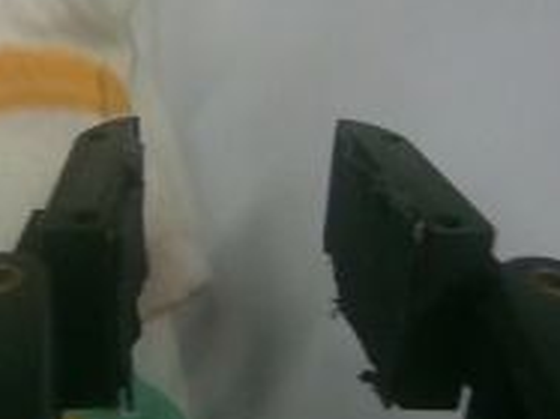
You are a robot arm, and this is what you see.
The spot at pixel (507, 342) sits 7.1 cm from the camera.
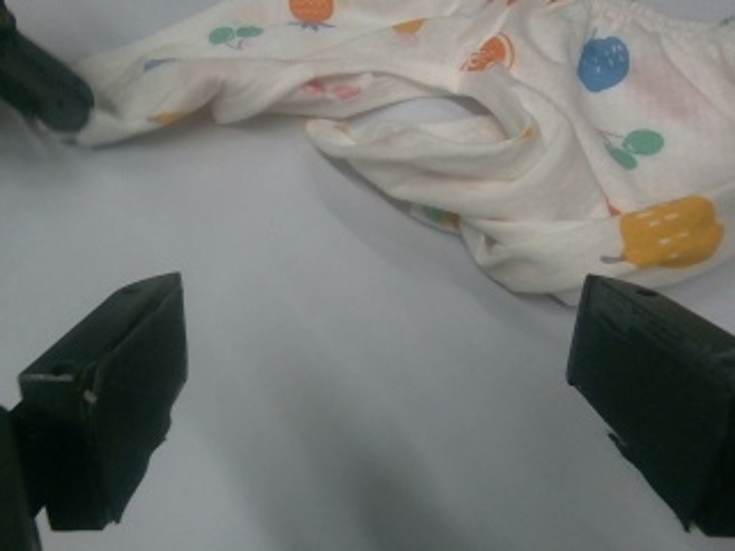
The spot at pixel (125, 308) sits 7.7 cm from the camera.
